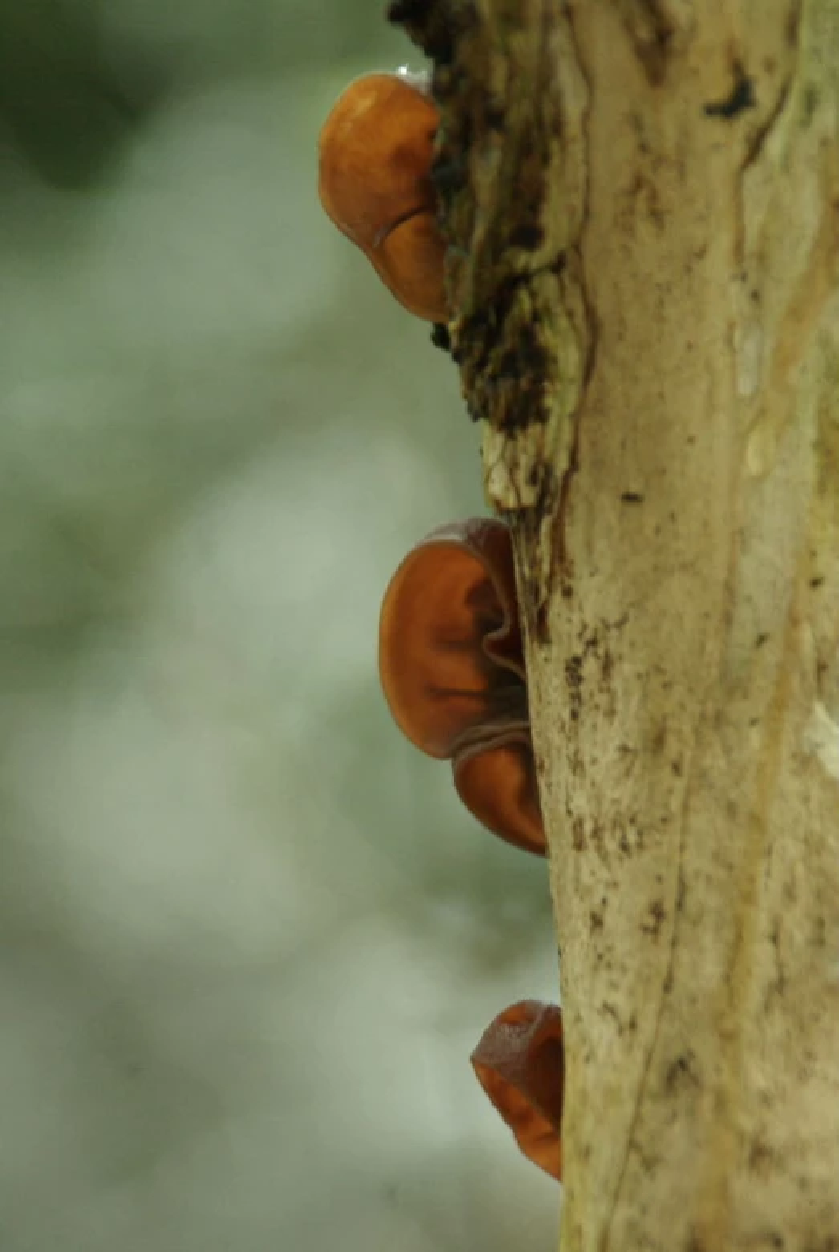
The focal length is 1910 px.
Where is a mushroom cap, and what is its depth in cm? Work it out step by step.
Pixel: (466, 672)
Edges: (433, 531), (504, 839)
Size in pixels = √((504 - 433)² + (839 - 531)²) = 316 px
Physical size ≈ 3.8 cm
Distance = focal length × physical size / size in pixels = 1910 × 3.8 / 316 = 23.0 cm
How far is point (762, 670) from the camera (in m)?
0.177
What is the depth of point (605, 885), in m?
0.184
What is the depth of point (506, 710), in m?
0.230
